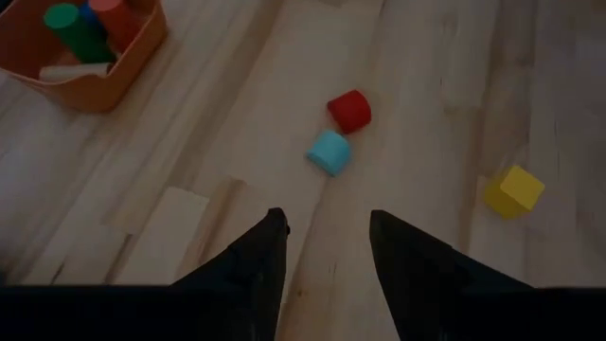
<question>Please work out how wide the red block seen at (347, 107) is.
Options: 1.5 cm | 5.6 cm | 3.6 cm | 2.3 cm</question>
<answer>3.6 cm</answer>
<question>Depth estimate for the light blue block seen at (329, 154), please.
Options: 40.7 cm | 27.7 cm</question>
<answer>27.7 cm</answer>
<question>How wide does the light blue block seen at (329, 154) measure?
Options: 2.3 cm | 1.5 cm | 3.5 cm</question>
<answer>3.5 cm</answer>
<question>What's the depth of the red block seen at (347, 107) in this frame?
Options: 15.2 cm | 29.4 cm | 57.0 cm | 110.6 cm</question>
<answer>29.4 cm</answer>
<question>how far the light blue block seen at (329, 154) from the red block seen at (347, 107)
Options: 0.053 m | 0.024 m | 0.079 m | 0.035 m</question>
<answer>0.053 m</answer>
